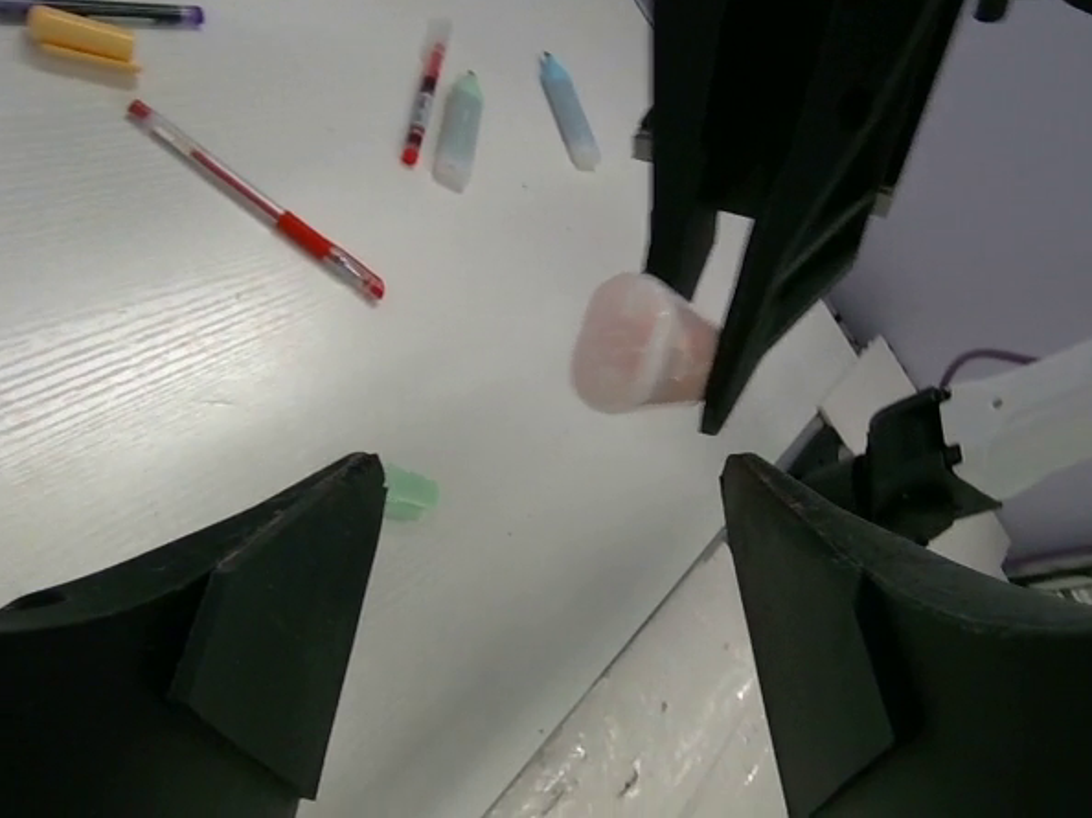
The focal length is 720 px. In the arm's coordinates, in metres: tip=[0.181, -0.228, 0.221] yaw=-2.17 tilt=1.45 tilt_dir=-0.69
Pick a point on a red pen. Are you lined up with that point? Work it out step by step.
Red pen: pixel (346, 267)
Spot straight below the gripper: (550, 465)
Error right in the picture ≈ 0.004 m
Error up in the picture ≈ 0.189 m
Picture right, in the arm's axes = (cos(yaw), sin(yaw)) = (cos(-2.17), sin(-2.17)) = (-0.564, -0.826)
Picture up, in the arm's axes = (-sin(yaw), cos(yaw)) = (0.826, -0.564)
Move = error right × picture right + error up × picture up = 0.004 × (-0.564, -0.826) + 0.189 × (0.826, -0.564) = (0.154, -0.110) m
Goal = tip + move = (0.181, -0.228) + (0.154, -0.110) = (0.335, -0.338) m
Distance to move = √(0.154² + (-0.110)²) = 0.189 m
Lined up (within 0.02 m)? 0.189 ≥ 0.02, so no
